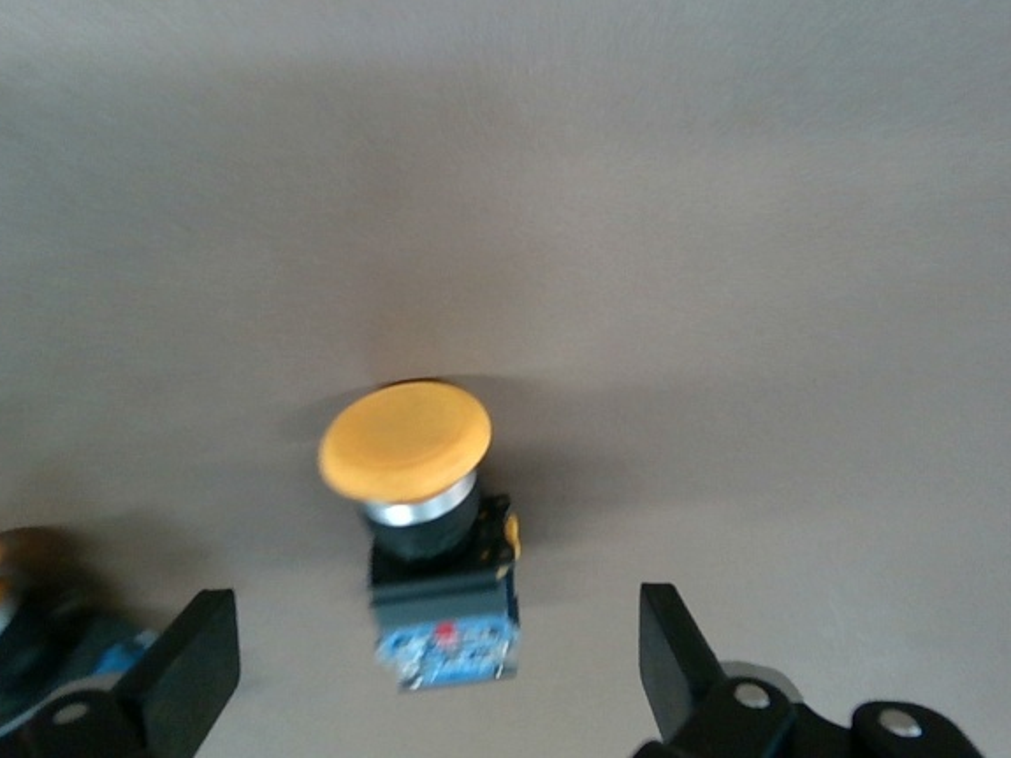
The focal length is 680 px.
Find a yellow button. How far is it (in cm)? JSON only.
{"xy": [407, 440], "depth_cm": 15.4}
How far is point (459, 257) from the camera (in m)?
0.154
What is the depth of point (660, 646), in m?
0.132
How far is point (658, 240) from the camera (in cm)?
15.4
